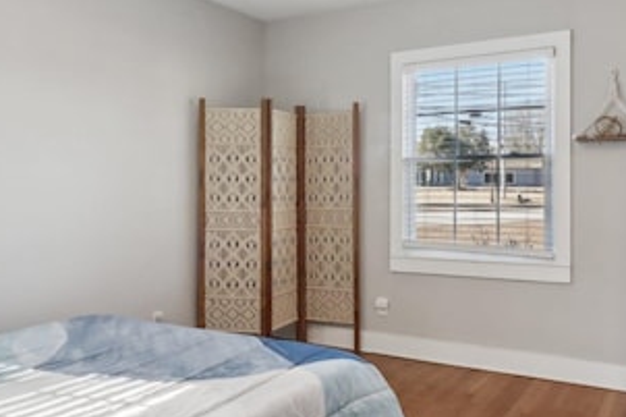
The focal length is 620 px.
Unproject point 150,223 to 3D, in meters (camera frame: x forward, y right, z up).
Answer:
(4.24, -1.12, -0.10)

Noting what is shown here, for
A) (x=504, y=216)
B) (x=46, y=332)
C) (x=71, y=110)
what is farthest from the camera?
(x=504, y=216)

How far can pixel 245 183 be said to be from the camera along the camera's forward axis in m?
4.56

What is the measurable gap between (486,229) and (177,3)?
275 cm

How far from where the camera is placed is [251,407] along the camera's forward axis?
195 centimetres

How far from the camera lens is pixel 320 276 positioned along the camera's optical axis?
4952mm

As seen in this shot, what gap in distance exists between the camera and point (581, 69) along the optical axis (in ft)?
13.3

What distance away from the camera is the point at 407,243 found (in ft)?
15.5

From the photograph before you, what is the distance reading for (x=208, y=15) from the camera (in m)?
4.72

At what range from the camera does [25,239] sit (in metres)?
3.43

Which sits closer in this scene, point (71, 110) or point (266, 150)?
point (71, 110)

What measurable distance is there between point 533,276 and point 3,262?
3303 mm

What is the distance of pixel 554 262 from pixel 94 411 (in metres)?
3.22

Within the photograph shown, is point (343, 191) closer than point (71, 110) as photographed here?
No

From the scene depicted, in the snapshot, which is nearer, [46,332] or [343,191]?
[46,332]

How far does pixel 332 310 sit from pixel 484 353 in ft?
3.92

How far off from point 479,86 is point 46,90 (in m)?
2.88

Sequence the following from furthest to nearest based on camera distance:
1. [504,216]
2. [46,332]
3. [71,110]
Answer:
1. [504,216]
2. [71,110]
3. [46,332]

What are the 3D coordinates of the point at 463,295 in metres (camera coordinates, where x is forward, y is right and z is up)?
(4.48, 1.09, -0.63)

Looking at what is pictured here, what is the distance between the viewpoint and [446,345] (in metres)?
4.54

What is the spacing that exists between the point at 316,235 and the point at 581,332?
2.04 m

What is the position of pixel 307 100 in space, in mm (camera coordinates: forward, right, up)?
(5090, -43, 891)

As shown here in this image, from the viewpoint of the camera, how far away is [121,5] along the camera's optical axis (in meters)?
3.99
